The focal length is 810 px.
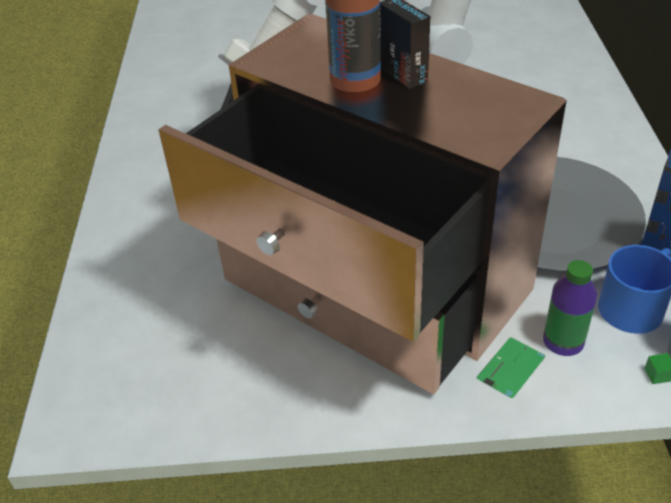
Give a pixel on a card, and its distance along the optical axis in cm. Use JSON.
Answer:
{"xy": [510, 367], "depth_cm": 102.9}

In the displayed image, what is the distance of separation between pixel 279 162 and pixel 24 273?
1473 mm

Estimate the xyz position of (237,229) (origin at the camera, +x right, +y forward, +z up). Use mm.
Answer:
(-115, 949, 26)

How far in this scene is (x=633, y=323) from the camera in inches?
41.27

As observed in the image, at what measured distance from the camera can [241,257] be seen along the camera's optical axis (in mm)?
1090

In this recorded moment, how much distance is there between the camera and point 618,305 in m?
1.043

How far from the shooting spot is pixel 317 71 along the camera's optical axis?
98.2 centimetres

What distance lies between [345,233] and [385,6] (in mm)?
281

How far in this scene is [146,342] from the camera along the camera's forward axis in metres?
1.091

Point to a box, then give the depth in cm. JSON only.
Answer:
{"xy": [404, 42], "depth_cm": 91.2}

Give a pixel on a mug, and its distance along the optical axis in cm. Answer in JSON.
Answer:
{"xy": [639, 274], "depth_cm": 109.8}

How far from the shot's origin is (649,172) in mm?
1304

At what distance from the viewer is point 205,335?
1.095m

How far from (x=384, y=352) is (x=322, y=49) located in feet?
1.281

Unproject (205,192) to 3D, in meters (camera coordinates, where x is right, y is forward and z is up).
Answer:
(-0.152, 0.945, 0.069)

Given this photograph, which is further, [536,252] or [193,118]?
[193,118]

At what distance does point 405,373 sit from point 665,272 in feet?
1.239

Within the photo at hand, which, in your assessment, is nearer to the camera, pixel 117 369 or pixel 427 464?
pixel 117 369

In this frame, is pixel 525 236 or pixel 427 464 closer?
pixel 525 236

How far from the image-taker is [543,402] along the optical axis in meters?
0.989
